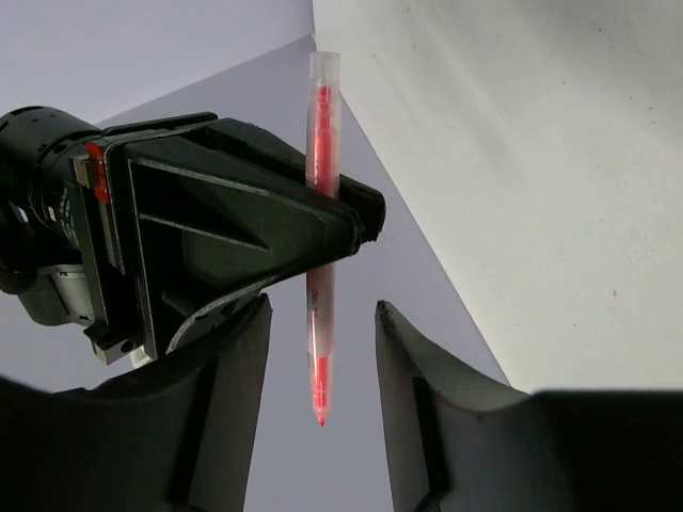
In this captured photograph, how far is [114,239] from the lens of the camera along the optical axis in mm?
145

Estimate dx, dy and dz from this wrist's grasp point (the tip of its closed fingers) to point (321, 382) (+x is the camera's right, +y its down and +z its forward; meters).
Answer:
(-0.001, 0.030, 0.011)

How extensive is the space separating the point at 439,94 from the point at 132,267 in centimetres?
39.2

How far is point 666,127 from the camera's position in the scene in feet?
0.765

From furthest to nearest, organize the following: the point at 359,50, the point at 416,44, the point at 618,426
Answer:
the point at 359,50 → the point at 416,44 → the point at 618,426

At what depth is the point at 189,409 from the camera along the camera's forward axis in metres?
0.073

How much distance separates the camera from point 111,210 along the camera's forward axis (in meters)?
0.138

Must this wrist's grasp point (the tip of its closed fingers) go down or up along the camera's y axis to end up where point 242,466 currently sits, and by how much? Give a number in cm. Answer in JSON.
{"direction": "down", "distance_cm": 3.8}

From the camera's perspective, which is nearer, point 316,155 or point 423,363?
point 423,363

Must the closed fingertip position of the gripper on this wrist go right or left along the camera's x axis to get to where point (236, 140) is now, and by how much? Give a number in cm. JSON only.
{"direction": "left", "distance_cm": 3.1}

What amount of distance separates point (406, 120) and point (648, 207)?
1.137 ft

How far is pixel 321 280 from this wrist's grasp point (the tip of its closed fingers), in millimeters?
17

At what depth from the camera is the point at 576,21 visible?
0.255 meters

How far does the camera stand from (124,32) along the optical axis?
2.110ft

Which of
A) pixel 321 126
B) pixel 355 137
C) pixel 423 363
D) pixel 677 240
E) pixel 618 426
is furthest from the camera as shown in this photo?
pixel 355 137

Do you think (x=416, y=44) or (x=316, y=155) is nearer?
(x=316, y=155)

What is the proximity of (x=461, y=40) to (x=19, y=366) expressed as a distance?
72.8 centimetres

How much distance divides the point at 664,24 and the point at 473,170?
0.246 meters

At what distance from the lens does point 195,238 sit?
0.501 feet

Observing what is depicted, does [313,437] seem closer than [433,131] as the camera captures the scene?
No

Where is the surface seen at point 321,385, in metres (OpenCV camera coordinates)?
(-0.007, 0.049, 0.162)

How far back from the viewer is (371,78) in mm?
605

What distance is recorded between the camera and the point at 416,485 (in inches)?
2.87

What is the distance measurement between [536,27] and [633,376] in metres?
0.296

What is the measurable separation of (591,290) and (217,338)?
13.98 inches

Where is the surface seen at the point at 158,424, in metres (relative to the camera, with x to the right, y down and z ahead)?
(-0.027, 0.024, 0.061)

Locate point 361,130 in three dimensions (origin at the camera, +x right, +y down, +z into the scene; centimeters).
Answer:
(3.9, -23.5, 76.5)
